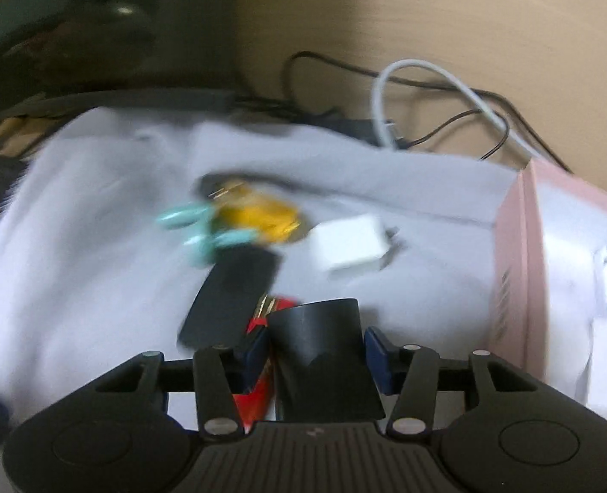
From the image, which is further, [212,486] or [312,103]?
[312,103]

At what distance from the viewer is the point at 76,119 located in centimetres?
24.8

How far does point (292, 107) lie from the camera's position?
30.2 centimetres

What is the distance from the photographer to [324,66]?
29.8 centimetres

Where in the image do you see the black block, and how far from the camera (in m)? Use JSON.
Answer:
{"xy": [323, 349], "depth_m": 0.119}

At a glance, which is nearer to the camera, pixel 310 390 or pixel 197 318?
pixel 310 390

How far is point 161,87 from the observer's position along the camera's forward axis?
8.46 inches

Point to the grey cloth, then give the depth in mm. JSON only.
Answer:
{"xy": [75, 268], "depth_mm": 202}

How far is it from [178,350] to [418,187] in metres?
0.204

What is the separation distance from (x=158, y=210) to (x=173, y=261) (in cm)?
6.0

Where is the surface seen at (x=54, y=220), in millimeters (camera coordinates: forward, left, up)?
(203, 205, 23)

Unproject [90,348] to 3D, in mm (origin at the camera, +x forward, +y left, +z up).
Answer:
(181, 152, -70)

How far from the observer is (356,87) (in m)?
0.302

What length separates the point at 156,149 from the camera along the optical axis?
262 mm

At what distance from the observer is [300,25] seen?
0.889 feet

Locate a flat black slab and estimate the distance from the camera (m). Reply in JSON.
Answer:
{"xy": [234, 307], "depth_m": 0.194}

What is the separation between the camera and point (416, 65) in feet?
0.788

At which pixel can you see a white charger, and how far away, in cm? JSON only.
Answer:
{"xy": [348, 243], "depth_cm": 20.4}

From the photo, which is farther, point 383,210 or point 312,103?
point 312,103

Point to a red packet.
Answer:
(256, 392)

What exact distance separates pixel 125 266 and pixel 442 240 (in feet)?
0.804

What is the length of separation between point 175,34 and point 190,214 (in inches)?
5.58

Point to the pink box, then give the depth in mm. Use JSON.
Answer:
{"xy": [520, 268], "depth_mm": 155}
